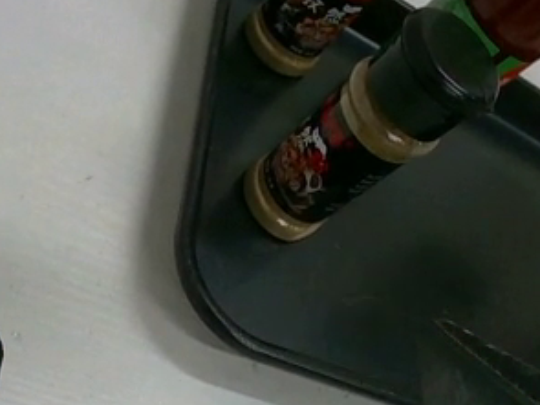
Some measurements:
The distance from the camera to point x=345, y=235 is 33.0cm.
Compared with point x=182, y=295, point x=242, y=118 is farther from the lens by 6.6cm.
The picture puts point x=378, y=127 at a depth of 25.1cm.
In the real scene, point x=273, y=77 and point x=242, y=118 are separated by 3.8cm, point to point.
